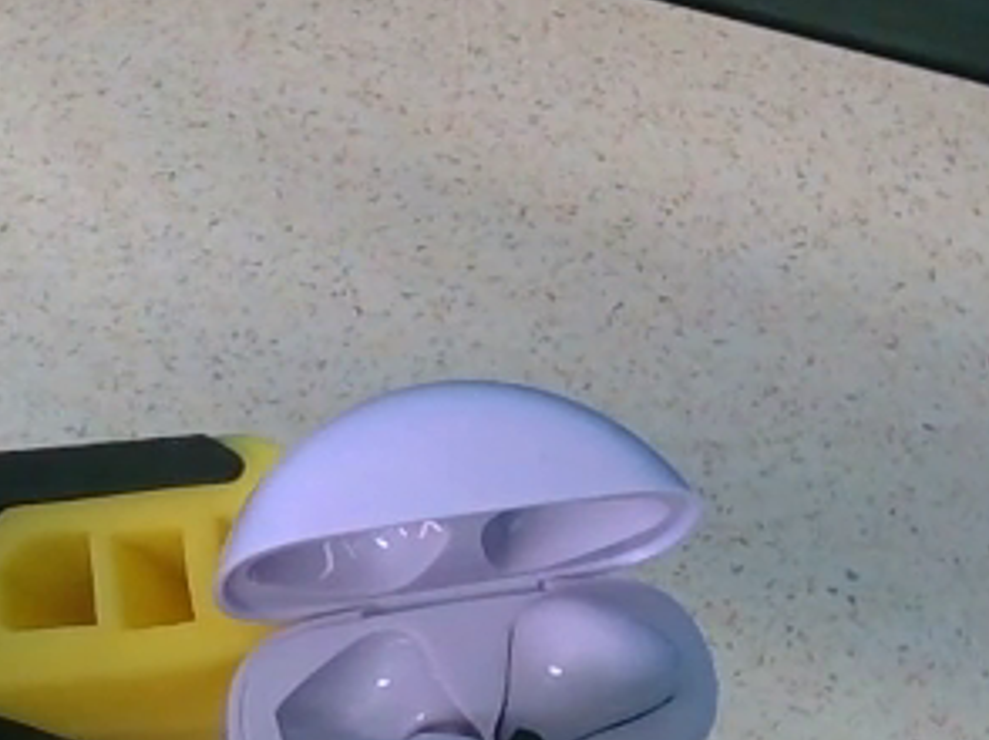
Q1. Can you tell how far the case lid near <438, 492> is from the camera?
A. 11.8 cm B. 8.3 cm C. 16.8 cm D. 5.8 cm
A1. A

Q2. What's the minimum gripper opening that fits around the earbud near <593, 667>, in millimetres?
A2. 16 mm.

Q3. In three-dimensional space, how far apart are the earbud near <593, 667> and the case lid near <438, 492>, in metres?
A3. 0.023 m.

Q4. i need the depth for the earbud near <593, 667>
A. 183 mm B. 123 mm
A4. B

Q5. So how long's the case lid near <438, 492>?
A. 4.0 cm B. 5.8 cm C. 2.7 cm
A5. A

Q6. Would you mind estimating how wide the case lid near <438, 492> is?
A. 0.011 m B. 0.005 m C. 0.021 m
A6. C

